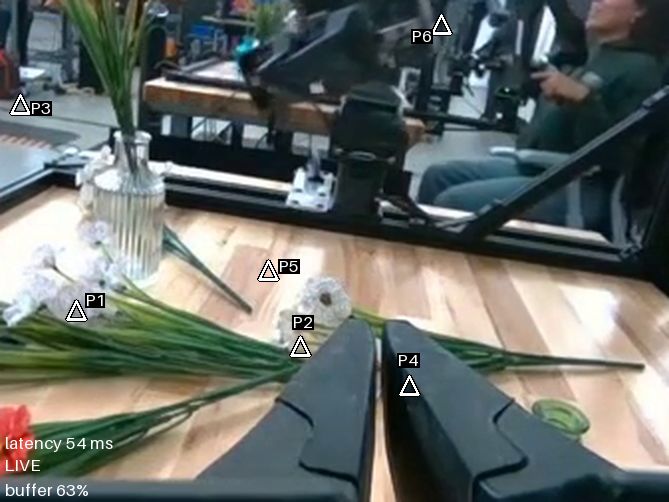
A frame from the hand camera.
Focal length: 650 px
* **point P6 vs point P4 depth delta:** 45.1 centimeters.
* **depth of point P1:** 43.6 centimeters.
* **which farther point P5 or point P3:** Point P3.
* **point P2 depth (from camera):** 47.2 centimeters.
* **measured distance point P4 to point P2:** 39.5 centimeters.
